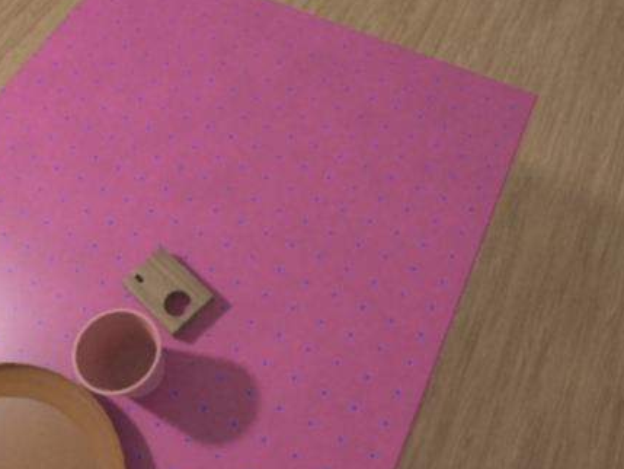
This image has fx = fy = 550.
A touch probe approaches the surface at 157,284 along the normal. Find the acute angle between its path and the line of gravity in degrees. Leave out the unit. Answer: 0
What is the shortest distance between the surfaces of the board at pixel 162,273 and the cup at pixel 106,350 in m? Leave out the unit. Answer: 0.017
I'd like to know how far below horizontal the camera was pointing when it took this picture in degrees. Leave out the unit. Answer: 63
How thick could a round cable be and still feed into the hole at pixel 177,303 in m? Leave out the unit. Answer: 0.029
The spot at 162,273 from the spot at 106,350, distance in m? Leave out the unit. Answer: 0.097
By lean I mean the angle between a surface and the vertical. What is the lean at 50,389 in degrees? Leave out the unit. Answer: 66
